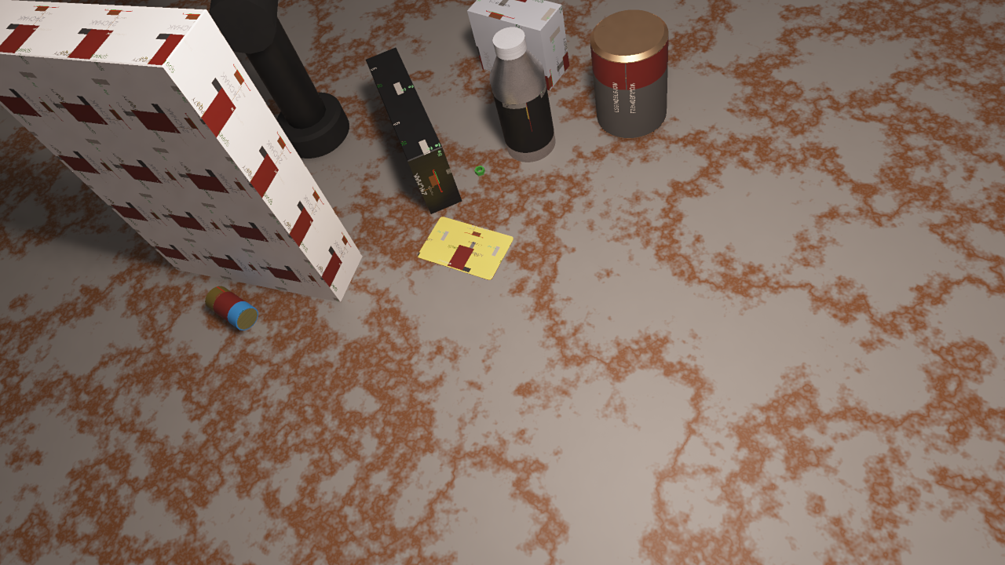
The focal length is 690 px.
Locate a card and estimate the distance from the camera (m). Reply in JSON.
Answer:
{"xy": [465, 248], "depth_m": 0.690}

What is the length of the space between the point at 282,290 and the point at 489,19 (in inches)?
14.45

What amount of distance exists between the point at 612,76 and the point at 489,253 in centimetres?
20.8

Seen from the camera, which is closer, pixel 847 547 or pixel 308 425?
pixel 847 547

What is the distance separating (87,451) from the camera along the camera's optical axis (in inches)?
25.43

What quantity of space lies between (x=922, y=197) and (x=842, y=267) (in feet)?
0.35

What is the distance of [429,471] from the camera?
1.886ft

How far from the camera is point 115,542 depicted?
1.944 feet

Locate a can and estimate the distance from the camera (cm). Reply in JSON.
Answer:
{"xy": [630, 73], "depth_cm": 64.8}

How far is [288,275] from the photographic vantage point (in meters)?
0.67

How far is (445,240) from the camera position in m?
0.70

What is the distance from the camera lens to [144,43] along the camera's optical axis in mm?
452

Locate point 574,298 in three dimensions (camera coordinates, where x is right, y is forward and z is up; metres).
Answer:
(0.067, 0.637, -0.015)

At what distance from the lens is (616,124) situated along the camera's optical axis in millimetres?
710

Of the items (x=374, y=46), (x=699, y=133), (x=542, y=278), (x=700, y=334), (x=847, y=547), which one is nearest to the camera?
(x=847, y=547)

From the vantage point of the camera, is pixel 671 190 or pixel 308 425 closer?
pixel 308 425

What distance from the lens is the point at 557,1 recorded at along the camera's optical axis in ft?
2.86

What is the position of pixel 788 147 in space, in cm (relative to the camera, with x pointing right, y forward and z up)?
(28.6, 68.4, 13.5)

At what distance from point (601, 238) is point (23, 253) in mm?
674
